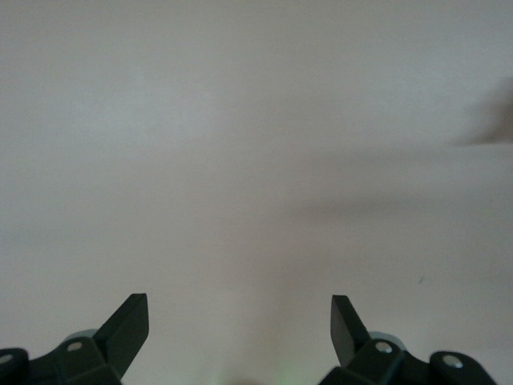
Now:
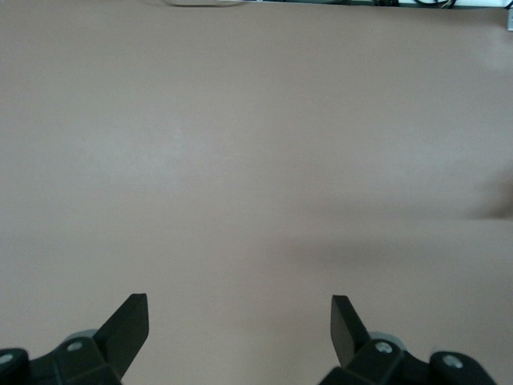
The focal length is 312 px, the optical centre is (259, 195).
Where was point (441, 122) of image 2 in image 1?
[425, 40]
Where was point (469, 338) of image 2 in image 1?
[457, 266]
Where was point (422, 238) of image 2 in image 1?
[408, 170]
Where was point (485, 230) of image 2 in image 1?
[473, 156]
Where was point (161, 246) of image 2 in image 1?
[139, 202]
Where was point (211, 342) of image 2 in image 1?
[201, 291]
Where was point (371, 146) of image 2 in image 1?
[349, 75]
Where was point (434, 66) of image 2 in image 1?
out of view
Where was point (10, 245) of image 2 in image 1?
out of view
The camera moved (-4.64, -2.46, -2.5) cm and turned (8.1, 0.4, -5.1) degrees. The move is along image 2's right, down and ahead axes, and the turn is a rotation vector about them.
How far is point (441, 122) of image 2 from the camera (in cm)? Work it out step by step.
In image 1: (425, 40)
Lens distortion: small
Corrected for the turn = (425, 40) rotated by (-8.1, -0.4, 5.1) degrees = (424, 106)
Shift in x = 424 - 441 = -17 px
Pixels from centre = 424 - 259 = 165 px
Depth = (focal length * move right - pixels from centre * move ahead) / shift = (312 * (-4.64) - 165 * (-2.5)) / (-17) = (-1447.68 - (-412.5)) / (-17) = -1035.18 / (-17) = 60.9 cm
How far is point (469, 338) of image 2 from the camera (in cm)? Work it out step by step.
In image 1: (457, 266)
Lens distortion: small
Corrected for the turn = (457, 266) rotated by (-8.1, -0.4, 5.1) degrees = (454, 332)
Shift in x = 454 - 469 = -15 px
Pixels from centre = 454 - 259 = 195 px
Depth = (focal length * move right - pixels from centre * move ahead) / shift = (312 * (-4.64) - 195 * (-2.5)) / (-15) = (-1447.68 - (-487.5)) / (-15) = -960.18 / (-15) = 64.0 cm
